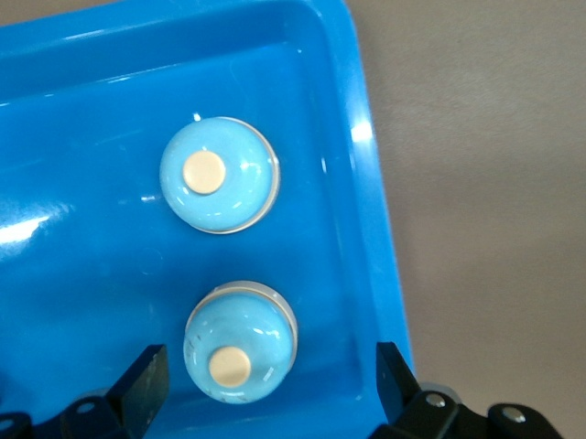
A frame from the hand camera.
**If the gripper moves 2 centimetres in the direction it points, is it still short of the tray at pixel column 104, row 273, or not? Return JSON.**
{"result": true}

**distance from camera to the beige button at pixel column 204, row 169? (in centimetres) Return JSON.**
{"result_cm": 16.7}

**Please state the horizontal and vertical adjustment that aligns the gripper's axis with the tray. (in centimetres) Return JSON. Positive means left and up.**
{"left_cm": 10.4, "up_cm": 2.2}

